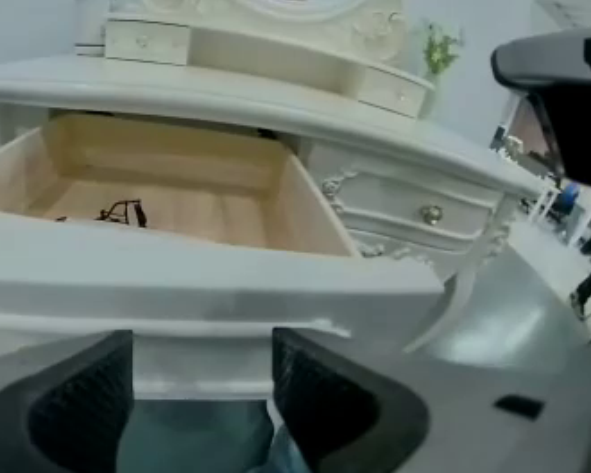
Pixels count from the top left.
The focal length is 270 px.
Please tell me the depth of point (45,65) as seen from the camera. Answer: 9.0 in
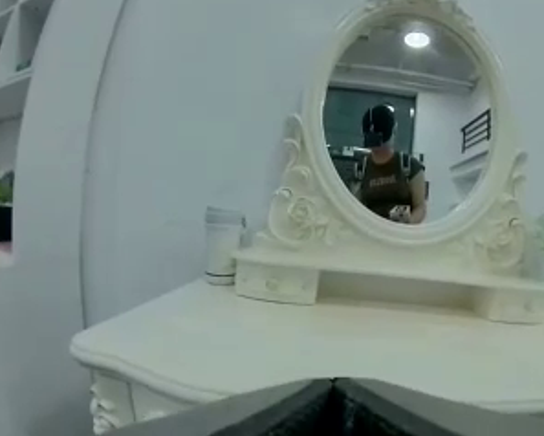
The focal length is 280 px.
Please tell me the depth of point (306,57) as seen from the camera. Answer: 27.3 in
